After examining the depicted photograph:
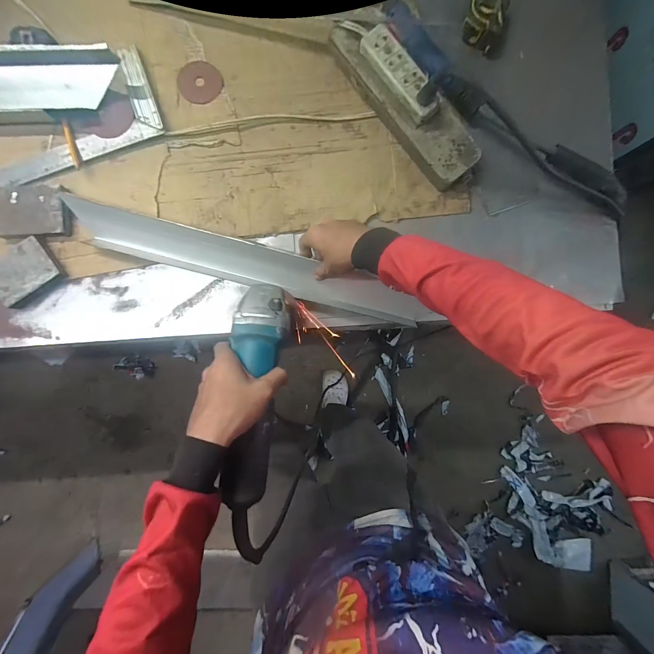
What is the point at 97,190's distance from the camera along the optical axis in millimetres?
465

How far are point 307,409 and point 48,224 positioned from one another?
1002 millimetres

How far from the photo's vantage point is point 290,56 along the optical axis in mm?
490

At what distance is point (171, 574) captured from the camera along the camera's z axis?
0.781 feet

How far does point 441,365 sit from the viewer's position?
1264 mm

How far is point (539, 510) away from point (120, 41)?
1.912 metres

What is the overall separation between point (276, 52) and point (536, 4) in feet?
1.423

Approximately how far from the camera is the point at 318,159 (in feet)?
1.592

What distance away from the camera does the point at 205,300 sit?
0.479 metres

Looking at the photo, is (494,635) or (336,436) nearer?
(494,635)

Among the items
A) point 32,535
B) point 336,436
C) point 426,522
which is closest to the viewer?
point 426,522

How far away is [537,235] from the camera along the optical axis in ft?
1.633

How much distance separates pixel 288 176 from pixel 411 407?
1089 mm

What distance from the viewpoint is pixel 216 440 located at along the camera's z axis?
279 millimetres

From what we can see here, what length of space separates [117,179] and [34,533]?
150.4cm

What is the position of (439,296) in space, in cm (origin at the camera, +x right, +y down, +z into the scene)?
(11.0, -3.0, 28.3)

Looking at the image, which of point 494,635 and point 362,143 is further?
point 362,143

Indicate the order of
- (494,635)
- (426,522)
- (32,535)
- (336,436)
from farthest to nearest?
(32,535) → (336,436) → (426,522) → (494,635)

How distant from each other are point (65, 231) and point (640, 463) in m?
0.699

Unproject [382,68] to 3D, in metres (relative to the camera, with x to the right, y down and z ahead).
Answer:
(0.082, -0.381, 0.430)

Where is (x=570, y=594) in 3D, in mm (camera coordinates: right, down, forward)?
(998, 1096, 1192)

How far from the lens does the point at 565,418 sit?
0.234 meters

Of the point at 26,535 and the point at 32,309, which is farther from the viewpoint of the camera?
the point at 26,535
